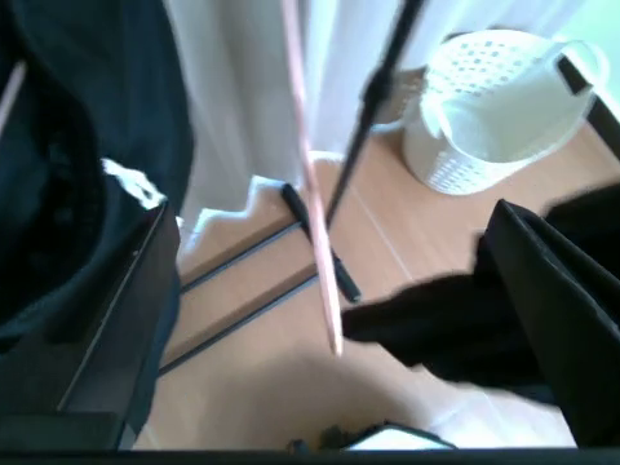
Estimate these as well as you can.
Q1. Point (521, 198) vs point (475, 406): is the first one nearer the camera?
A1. No.

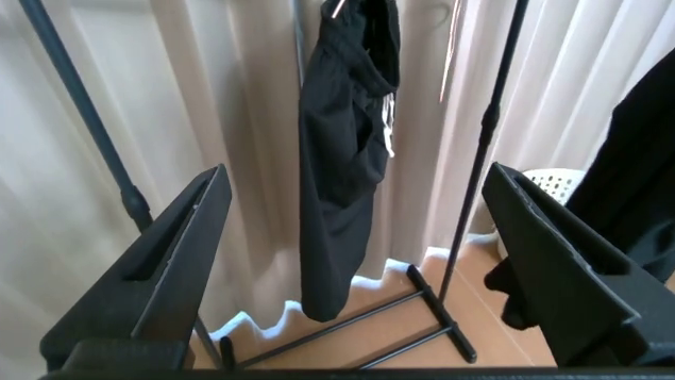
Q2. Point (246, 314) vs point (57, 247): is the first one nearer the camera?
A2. No.

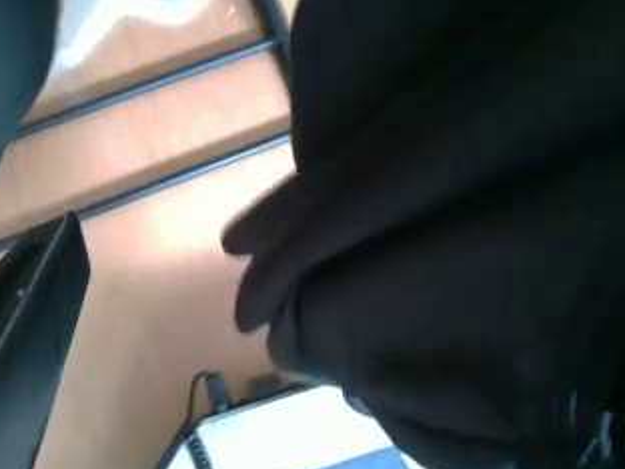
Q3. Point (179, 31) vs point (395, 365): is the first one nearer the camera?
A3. No.

